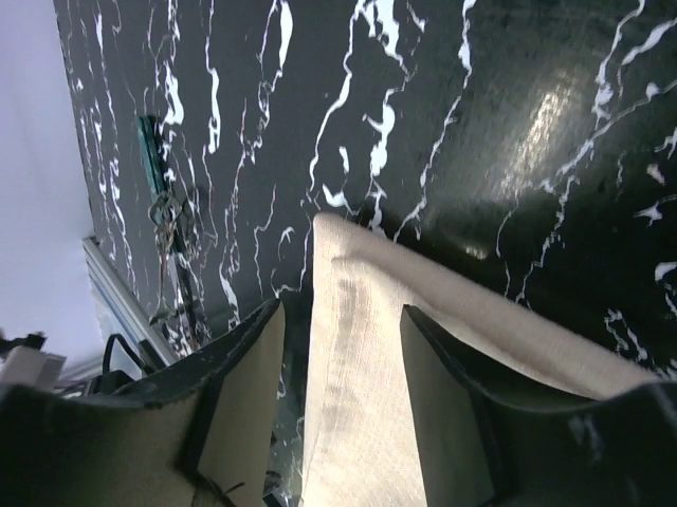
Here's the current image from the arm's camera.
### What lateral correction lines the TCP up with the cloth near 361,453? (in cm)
right: 1.2

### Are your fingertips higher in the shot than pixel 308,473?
yes

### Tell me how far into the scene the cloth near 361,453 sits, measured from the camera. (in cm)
22.9

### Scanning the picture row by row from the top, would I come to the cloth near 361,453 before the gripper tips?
no

